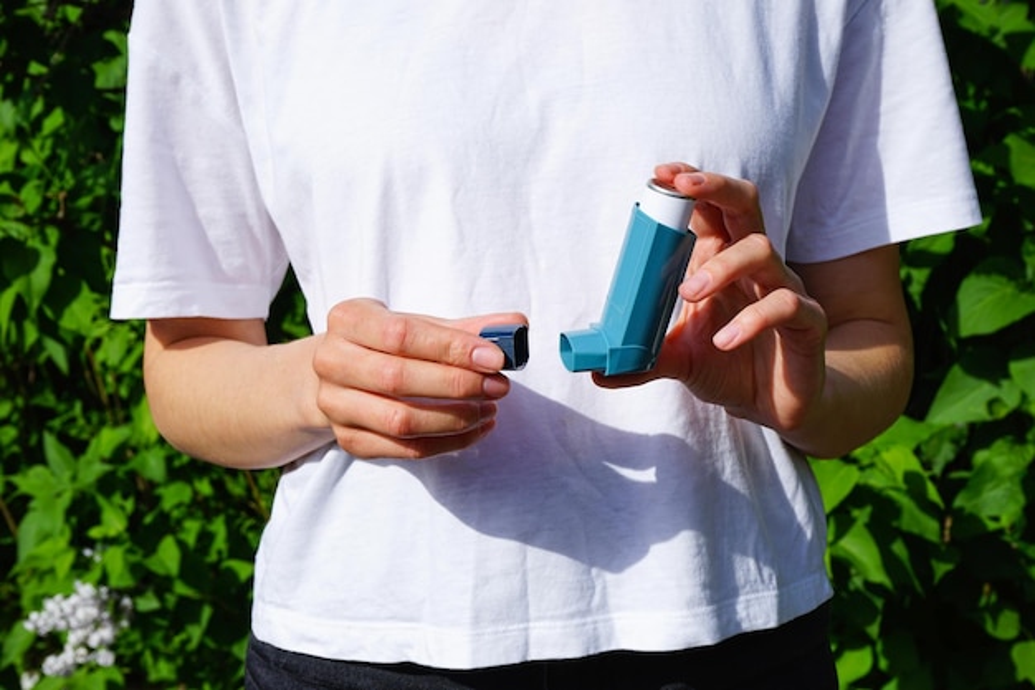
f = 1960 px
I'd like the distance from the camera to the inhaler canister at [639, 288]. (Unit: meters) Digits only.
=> 0.85
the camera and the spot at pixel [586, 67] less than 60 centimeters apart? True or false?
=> false
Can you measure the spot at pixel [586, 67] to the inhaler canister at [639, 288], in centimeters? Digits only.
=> 14
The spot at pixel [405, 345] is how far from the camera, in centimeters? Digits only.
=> 85
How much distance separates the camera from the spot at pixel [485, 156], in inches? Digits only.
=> 36
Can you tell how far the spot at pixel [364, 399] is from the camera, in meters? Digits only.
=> 0.88
